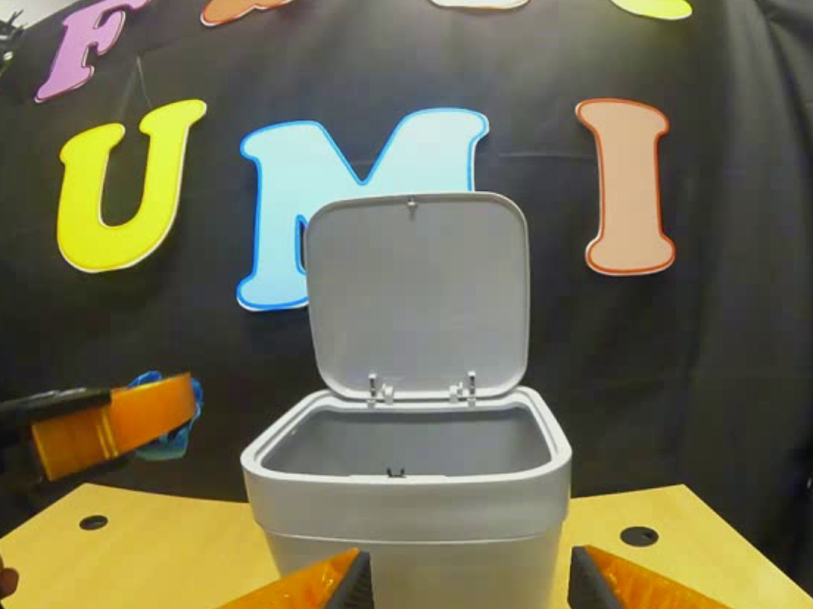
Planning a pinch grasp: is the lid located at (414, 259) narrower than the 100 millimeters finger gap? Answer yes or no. no
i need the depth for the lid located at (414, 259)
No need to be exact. 37 centimeters.
